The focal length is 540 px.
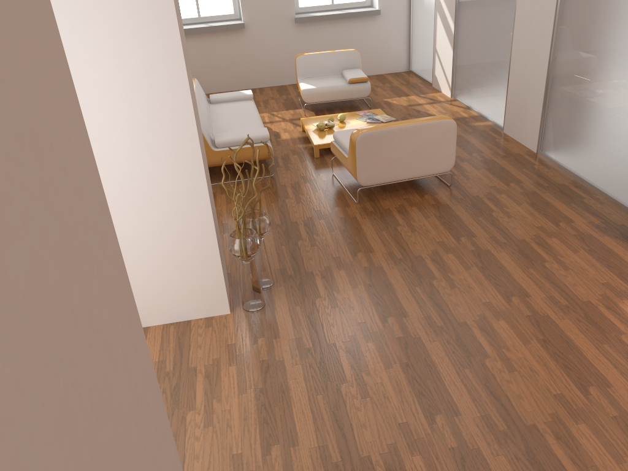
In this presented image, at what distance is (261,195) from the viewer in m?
5.06

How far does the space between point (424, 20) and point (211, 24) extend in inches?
126

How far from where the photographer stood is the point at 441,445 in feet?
8.18

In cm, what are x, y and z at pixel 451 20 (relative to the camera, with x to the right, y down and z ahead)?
(179, -279, 705)

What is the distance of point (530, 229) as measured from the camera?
4.16m

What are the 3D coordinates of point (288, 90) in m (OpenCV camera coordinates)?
(-0.40, -2.25, 8.45)

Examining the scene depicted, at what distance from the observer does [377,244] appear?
413 centimetres

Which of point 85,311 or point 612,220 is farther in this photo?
point 612,220

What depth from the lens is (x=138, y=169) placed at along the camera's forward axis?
2951 millimetres

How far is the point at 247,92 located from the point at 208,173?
3.76 m

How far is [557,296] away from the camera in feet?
11.2

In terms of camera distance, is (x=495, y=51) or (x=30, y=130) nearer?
(x=30, y=130)

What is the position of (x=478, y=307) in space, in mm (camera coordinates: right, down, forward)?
(1015, 446, 3365)

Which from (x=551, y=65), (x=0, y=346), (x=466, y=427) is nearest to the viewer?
(x=0, y=346)

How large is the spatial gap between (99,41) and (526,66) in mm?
4306

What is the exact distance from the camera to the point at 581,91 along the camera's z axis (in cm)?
468

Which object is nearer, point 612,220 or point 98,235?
point 98,235

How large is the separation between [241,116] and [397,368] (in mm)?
3952

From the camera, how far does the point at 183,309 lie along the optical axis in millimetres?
3420

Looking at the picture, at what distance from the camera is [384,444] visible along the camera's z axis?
2521 mm

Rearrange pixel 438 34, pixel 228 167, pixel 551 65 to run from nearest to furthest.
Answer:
1. pixel 551 65
2. pixel 228 167
3. pixel 438 34

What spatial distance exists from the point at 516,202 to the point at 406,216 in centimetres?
94

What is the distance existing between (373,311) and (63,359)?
2.94 metres
